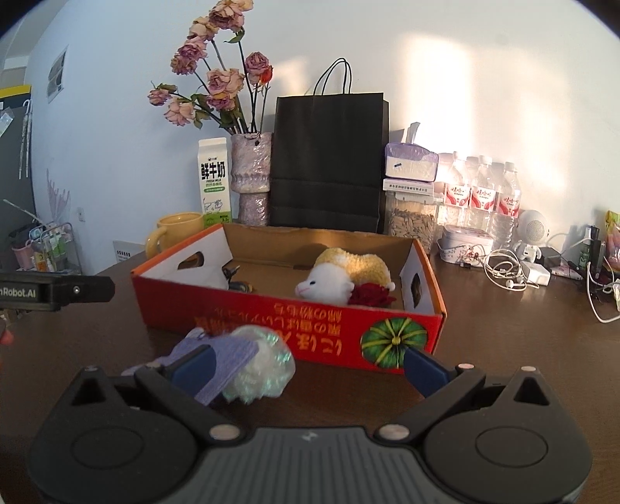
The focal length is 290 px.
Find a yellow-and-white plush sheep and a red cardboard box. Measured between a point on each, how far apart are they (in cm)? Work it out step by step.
Yellow-and-white plush sheep: at (345, 277), depth ~ 34.4 cm
Red cardboard box: at (310, 326), depth ~ 25.2 cm
Gap in the image plane ~ 6.0 cm
Depth gap = 34.4 - 25.2 = 9.2 cm
Straight-line distance = sqrt(gap in the image plane**2 + depth gap**2) = sqrt(6.0**2 + 9.2**2) = 11.0 cm
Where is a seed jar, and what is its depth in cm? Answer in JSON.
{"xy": [411, 221], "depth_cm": 55.0}
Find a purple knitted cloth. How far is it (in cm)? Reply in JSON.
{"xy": [229, 355], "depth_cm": 17.2}
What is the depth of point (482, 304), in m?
0.380
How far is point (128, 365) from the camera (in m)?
0.250
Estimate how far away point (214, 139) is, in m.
0.622
